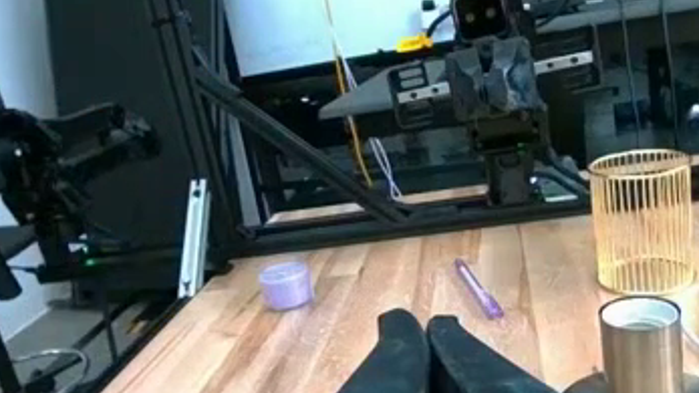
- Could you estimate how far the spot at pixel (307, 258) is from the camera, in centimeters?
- Maybe 77.5 centimeters.
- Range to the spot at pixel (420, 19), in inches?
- 121.3 inches from the camera.
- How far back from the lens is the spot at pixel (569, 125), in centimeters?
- The depth is 101.2 centimeters.
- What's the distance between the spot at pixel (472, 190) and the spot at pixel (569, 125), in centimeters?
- Around 25.4 centimeters.
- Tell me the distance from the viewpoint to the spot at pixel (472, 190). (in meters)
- Maybe 0.863 meters.
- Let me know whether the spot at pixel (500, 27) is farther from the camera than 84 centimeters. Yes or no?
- No.
